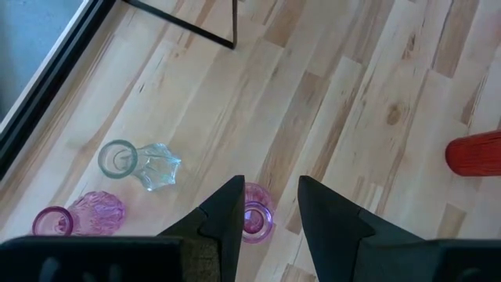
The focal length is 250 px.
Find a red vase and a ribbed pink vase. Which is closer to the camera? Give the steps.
Red vase: pixel (473, 151), depth ≈ 33.6 cm
Ribbed pink vase: pixel (92, 218), depth ≈ 28.6 cm
Depths: 28.6 < 33.6
Answer: ribbed pink vase
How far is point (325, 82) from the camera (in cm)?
39.2
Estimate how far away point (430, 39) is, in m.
0.412
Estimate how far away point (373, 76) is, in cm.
39.7
